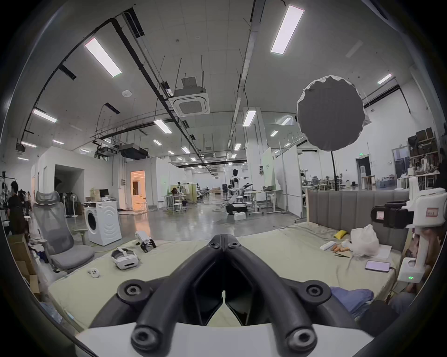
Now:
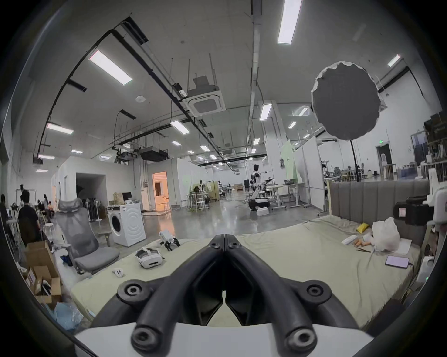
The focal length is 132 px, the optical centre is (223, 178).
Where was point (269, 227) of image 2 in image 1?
[246, 232]
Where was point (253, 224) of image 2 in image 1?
[230, 229]
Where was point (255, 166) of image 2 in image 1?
[235, 171]
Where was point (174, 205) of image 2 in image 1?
[151, 206]
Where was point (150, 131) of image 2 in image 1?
[133, 128]
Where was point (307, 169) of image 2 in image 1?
[286, 177]
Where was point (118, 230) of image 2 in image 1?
[93, 228]
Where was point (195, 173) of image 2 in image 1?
[174, 174]
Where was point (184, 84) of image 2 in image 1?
[172, 83]
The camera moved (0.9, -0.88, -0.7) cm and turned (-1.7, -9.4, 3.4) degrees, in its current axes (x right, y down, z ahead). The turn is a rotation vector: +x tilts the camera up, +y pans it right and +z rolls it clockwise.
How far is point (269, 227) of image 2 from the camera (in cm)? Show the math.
In image 1: (246, 232)
Lens distortion: small
Corrected for the turn = (246, 232) rotated by (1.7, 9.4, -3.4) degrees = (272, 228)
Shift in x = 272 - 269 = 3 px, too small to triangulate
Estimated depth ≈ 253.3 cm
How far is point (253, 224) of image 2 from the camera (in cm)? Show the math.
In image 1: (230, 229)
Lens distortion: small
Corrected for the turn = (230, 229) rotated by (1.7, 9.4, -3.4) degrees = (255, 225)
Shift in x = 255 - 253 = 2 px, too small to triangulate
Estimated depth ≈ 294.2 cm
